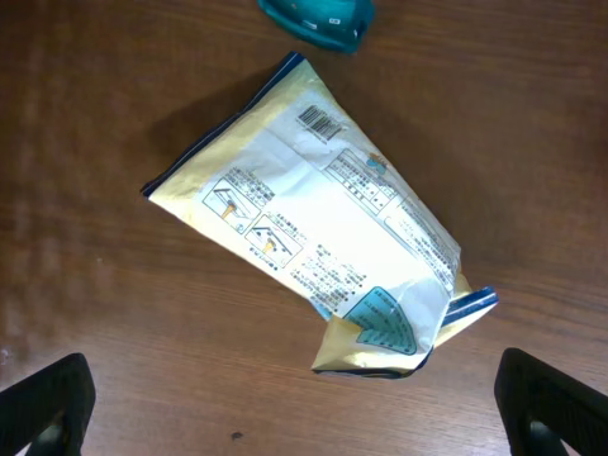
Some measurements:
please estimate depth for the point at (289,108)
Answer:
255 millimetres
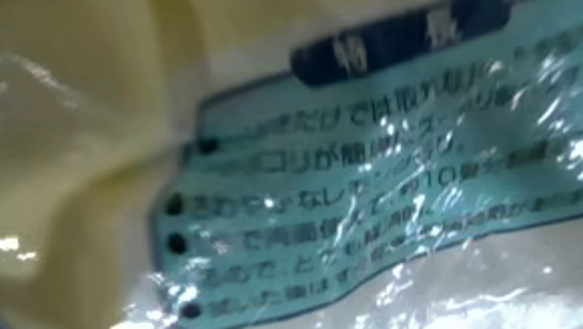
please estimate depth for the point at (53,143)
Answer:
74 millimetres
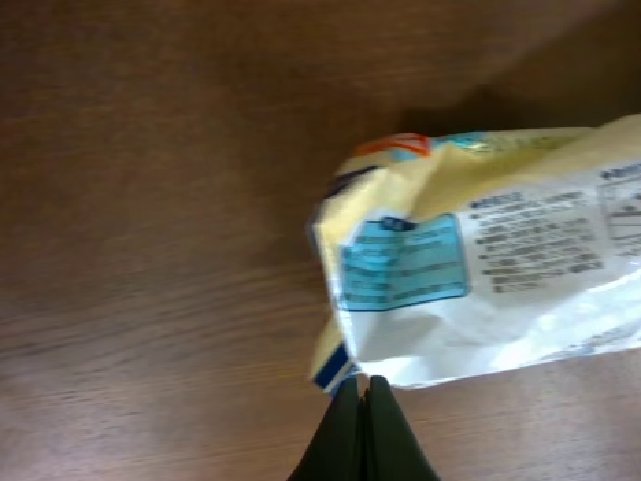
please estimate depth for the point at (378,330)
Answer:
147 millimetres
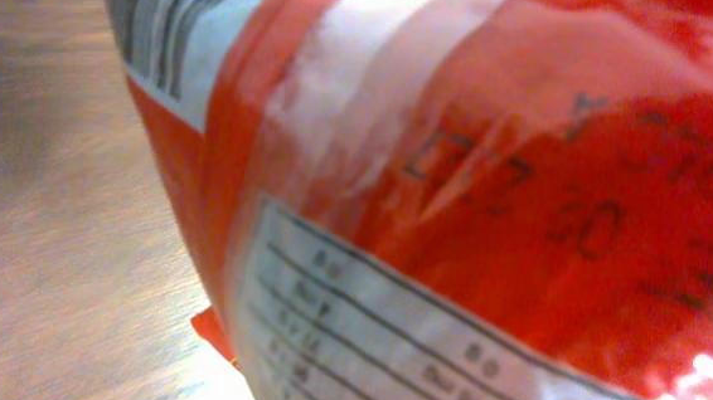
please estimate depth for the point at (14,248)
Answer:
155 millimetres
